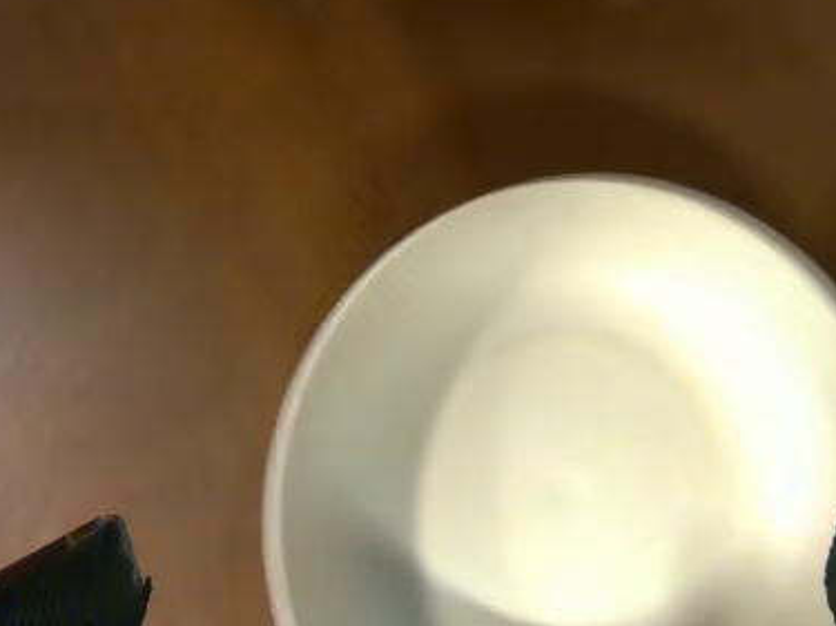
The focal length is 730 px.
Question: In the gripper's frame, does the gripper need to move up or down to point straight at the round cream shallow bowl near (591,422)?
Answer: down

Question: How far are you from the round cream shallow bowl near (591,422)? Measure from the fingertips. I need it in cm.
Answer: about 17.5 cm

